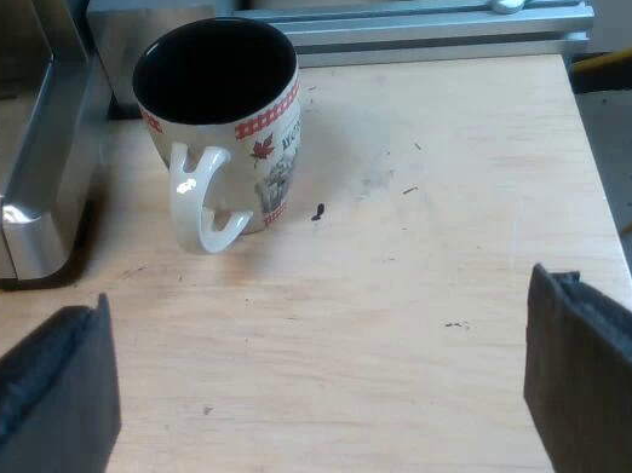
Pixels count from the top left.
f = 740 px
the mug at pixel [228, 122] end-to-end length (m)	0.119
